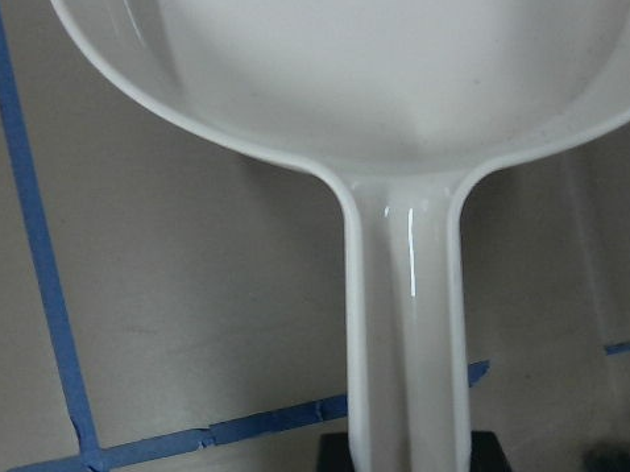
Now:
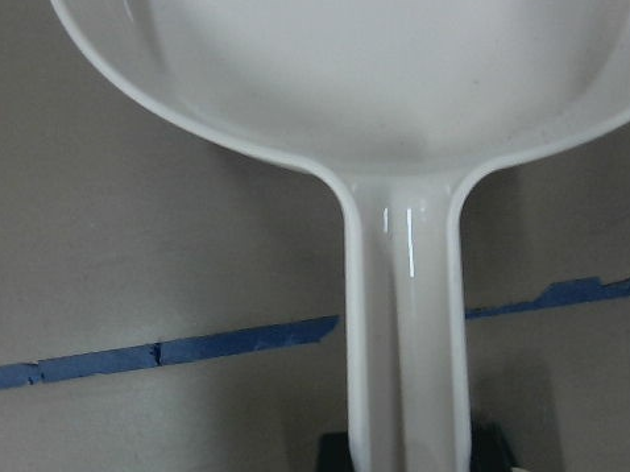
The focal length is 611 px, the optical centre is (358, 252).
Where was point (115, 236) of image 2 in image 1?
[273, 303]
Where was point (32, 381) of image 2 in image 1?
[204, 445]
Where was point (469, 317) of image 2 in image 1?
[613, 352]
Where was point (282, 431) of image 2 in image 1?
out of view
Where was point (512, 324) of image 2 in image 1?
out of view
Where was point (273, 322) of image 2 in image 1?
hidden
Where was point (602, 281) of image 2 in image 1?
out of view
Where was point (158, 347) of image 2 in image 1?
[321, 403]
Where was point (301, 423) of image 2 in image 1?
hidden
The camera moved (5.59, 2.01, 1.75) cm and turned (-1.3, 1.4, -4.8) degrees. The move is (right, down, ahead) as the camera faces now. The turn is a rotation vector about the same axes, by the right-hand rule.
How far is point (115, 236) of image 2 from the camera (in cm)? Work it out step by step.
In image 1: (273, 303)
Lens distortion: small
Without the rotation = (273, 303) rotated by (1.3, -1.4, 4.8) degrees = (254, 281)
Disparity in x = 254 - 115 = 139 px
Pixels from centre = 254 - 358 = -104 px
Depth = (focal length · move right - pixels from centre · move ahead) / disparity = (611 · 5.59 - (-104) · 1.75) / 139 = (3415.49 - (-182)) / 139 = 3597.49 / 139 = 25.9 cm
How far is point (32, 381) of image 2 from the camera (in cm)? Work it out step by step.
In image 1: (204, 445)
Lens distortion: small
Without the rotation = (204, 445) rotated by (1.3, -1.4, 4.8) degrees = (174, 417)
Disparity in x = 174 - 32 = 142 px
Pixels from centre = 174 - 358 = -184 px
Depth = (focal length · move right - pixels from centre · move ahead) / disparity = (611 · 5.59 - (-184) · 1.75) / 142 = (3415.49 - (-322)) / 142 = 3737.49 / 142 = 26.3 cm
